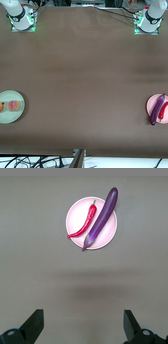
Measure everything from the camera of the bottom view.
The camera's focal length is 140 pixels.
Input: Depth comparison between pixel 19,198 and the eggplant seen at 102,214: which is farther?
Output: pixel 19,198
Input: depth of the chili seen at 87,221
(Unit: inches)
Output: roughly 20.5 in
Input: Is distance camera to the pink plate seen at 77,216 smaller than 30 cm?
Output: no
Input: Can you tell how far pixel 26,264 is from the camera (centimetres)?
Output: roughly 59.2 cm
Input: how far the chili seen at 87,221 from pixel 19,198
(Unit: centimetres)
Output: roughly 29.4 cm
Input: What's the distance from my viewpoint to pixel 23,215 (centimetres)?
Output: roughly 56.7 cm
